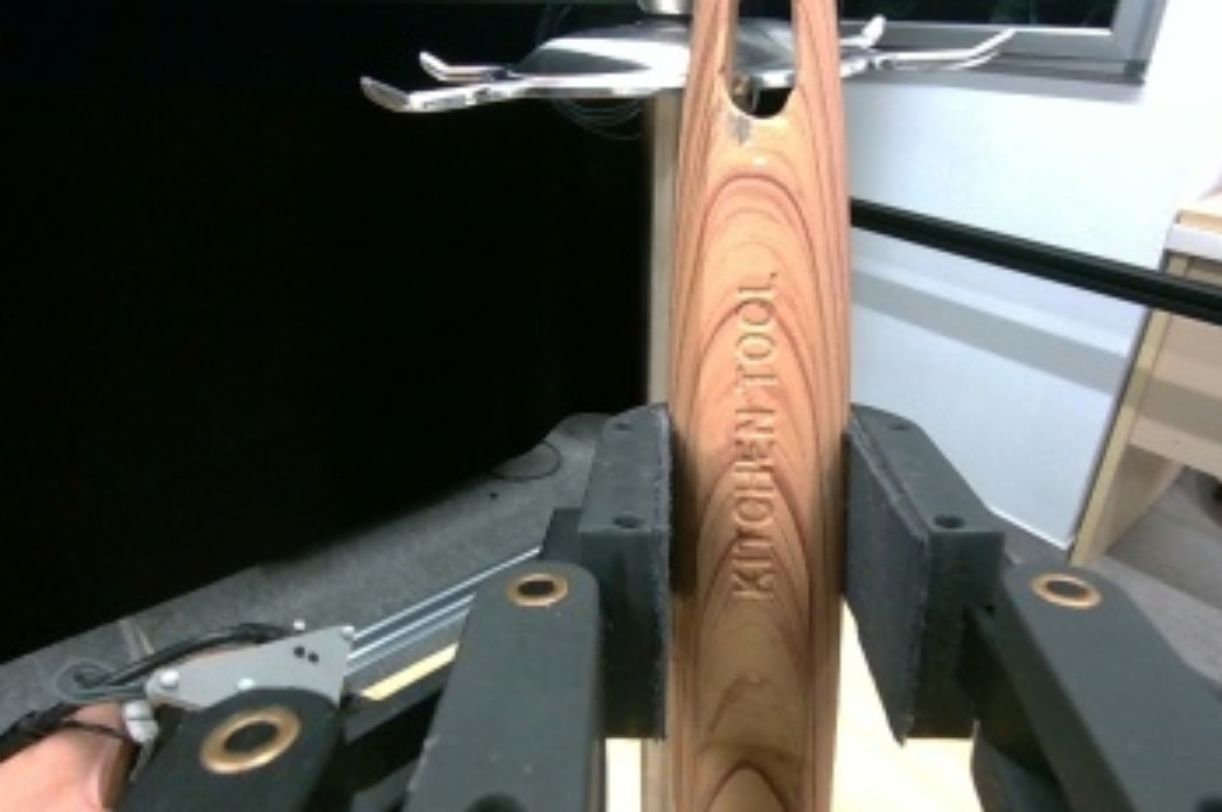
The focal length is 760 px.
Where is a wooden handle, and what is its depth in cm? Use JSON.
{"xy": [758, 355], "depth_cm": 9.3}
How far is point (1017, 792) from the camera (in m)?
0.065
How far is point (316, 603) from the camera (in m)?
1.454
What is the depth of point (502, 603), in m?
0.067
